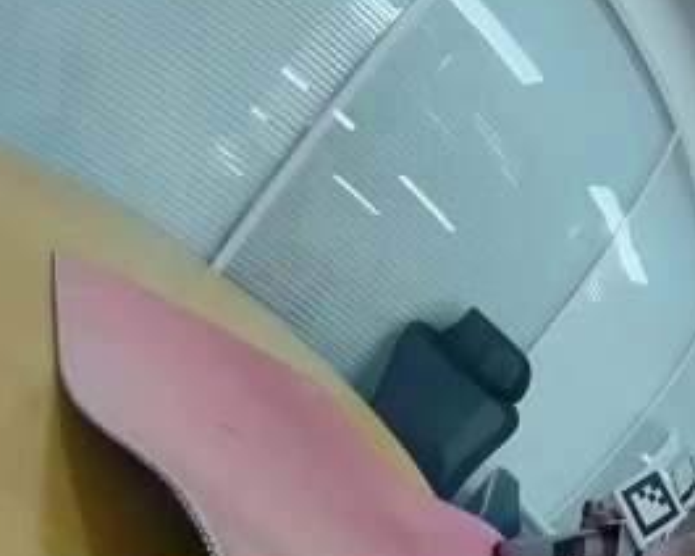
1. Who's closer to the camera, the point at (61,208) or the point at (339,344)?
the point at (61,208)
2. Judge whether the point at (35,82) lies more than 58 centimeters away from the camera. Answer yes or no.
yes
3. Tell me which of the point at (169,85) and the point at (457,339) is more distant from the lens.
the point at (457,339)
4. How far from the camera would you say the point at (567,413) is?
around 175.1 centimeters
